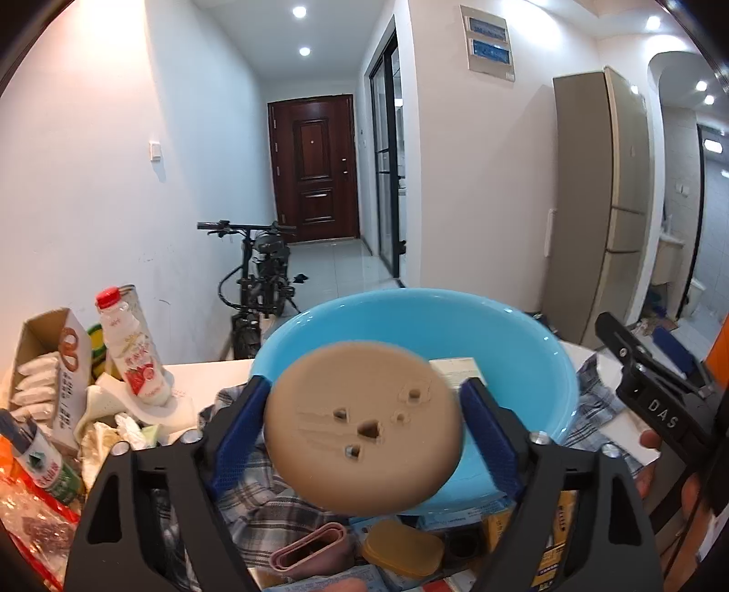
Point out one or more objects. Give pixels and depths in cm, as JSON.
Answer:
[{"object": "light-blue plastic basin", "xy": [456, 319], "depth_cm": 34.9}]

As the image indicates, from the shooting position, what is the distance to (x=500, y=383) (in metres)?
0.293

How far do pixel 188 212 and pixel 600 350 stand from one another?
8.509 ft

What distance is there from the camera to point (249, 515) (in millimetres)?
195

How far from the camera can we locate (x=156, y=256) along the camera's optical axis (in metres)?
0.938

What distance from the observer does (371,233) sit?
132.34 inches

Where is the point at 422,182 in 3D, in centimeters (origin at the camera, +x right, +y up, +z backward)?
(30.3, 61.5, -130.2)

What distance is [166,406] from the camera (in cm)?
32.3

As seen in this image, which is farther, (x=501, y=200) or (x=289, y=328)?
(x=501, y=200)

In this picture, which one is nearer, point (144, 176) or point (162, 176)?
point (144, 176)

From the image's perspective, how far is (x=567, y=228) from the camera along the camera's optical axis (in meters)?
1.327

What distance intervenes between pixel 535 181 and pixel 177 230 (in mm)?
1990

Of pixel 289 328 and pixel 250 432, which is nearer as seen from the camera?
pixel 250 432

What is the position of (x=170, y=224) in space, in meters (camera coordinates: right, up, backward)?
(-0.900, 0.372, -1.046)

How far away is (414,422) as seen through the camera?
0.291 feet

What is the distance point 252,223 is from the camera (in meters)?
2.493

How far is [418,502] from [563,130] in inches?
75.91

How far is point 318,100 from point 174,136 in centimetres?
281.9
